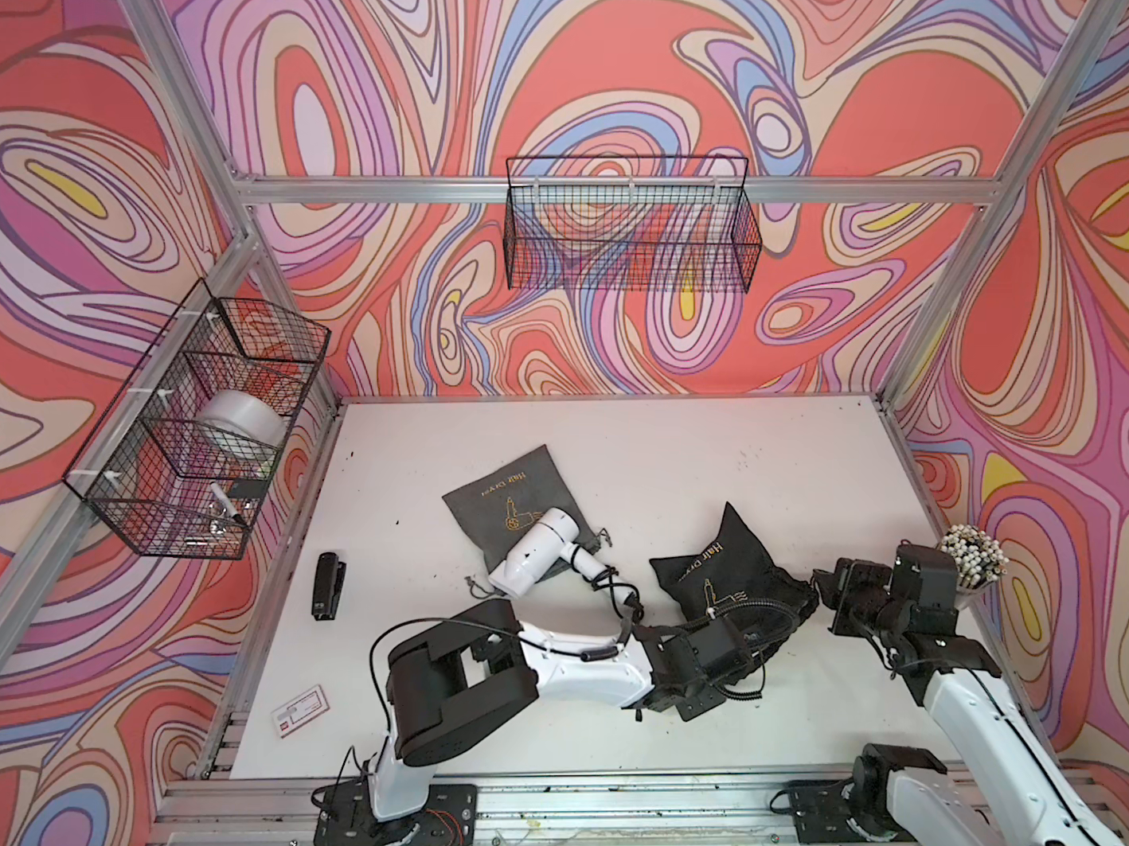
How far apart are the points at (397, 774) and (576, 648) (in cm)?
20.9
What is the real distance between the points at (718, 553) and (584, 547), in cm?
21.6
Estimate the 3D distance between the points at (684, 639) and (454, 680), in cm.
29.8
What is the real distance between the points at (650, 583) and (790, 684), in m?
0.25
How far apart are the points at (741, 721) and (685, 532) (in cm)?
31.0
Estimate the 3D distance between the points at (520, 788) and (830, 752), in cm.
42.9
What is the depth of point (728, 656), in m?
0.67
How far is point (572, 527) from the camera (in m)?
0.97
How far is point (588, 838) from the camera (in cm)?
74.0
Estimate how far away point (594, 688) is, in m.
0.55
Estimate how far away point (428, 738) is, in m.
0.46
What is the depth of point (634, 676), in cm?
58.4
